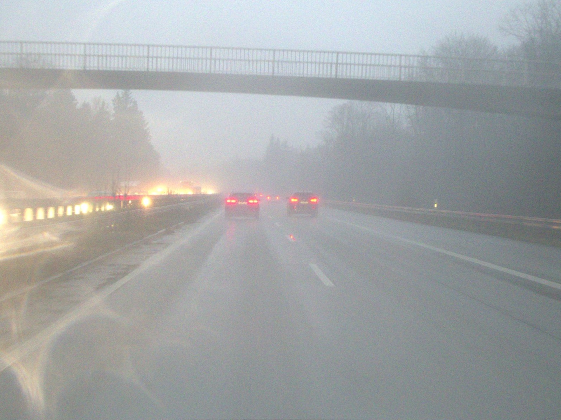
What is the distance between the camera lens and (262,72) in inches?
1660

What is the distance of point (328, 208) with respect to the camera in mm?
76060

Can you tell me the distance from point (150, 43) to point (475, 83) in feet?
37.8

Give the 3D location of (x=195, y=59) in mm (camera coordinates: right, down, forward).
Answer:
(-3236, -5703, 45640)

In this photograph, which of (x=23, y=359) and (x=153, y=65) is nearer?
(x=23, y=359)

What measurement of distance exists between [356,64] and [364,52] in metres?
0.51

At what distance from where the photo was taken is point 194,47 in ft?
138

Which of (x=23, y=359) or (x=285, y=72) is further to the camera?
(x=285, y=72)

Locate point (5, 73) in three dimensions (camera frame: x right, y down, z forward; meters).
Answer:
(-9.79, -4.83, 42.58)

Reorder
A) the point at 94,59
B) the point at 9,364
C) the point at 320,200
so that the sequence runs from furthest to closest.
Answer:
1. the point at 320,200
2. the point at 94,59
3. the point at 9,364

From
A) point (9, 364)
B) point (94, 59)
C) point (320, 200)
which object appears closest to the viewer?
point (9, 364)

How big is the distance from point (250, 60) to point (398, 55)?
6.34m

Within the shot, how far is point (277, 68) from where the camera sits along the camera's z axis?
138ft

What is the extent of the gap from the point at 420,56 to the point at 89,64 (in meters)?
11.7

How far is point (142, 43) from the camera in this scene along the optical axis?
42.1m

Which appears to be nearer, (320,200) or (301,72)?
(301,72)

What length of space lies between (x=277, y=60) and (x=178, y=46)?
348 centimetres

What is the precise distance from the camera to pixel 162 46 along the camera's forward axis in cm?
4200

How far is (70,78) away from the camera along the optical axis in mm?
42838

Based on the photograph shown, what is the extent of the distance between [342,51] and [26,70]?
1113 cm

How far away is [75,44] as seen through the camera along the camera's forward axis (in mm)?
42091

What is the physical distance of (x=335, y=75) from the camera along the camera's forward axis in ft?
138

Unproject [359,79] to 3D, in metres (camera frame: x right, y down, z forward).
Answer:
(2.78, -4.57, 42.17)
